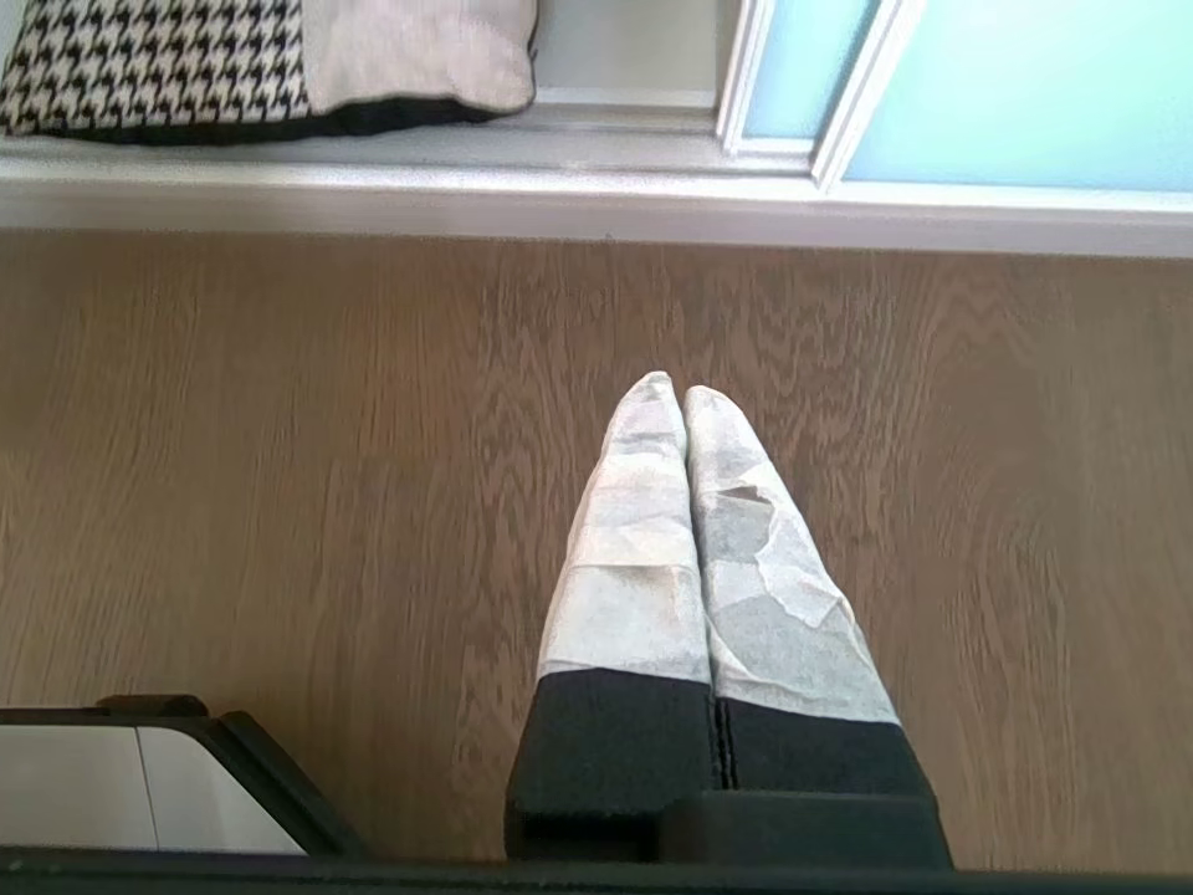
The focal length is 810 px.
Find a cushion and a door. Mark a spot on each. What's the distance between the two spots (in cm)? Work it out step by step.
Cushion: at (277, 62), depth ~ 60.3 cm
Door: at (1110, 86), depth ~ 56.5 cm
Gap across the image ~ 60.8 cm
Depth gap = 60.3 - 56.5 = 3.8 cm
Straight-line distance = sqrt(gap across the image**2 + depth gap**2) = sqrt(60.8**2 + 3.8**2) = 60.9 cm
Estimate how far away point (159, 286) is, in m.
0.75
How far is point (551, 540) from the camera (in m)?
0.70
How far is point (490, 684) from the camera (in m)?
0.67
